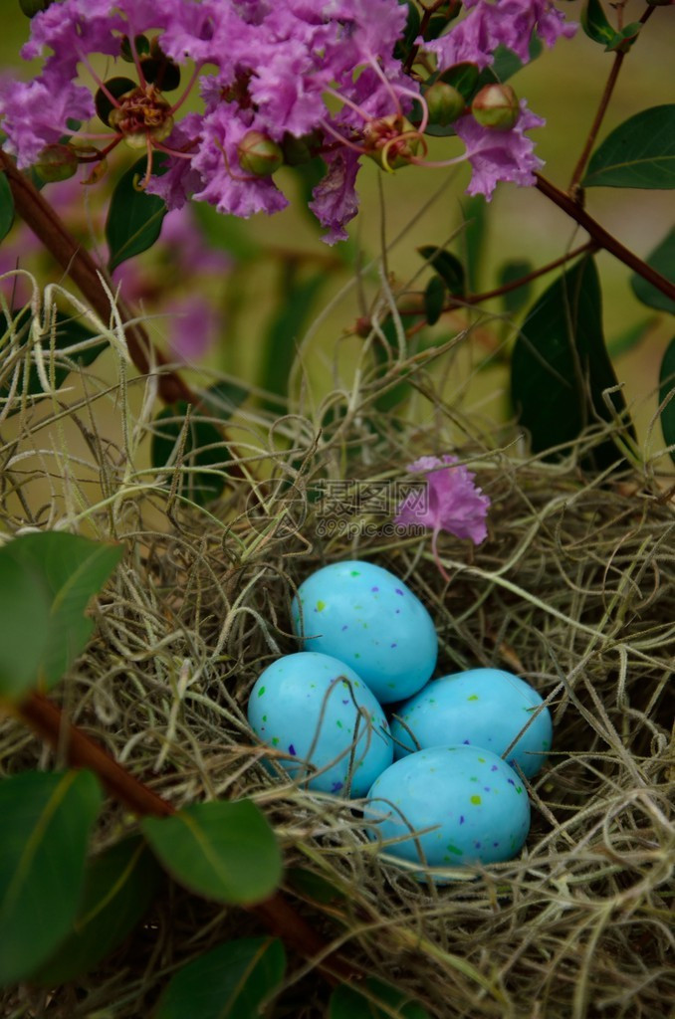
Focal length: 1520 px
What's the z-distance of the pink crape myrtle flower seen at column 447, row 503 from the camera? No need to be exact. Somewhere near 283 mm.
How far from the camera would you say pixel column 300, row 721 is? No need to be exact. Around 250 mm.
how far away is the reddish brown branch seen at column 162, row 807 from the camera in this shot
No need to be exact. About 209 mm.
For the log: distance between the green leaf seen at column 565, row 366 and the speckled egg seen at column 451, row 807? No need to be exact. I'd say 108 mm.
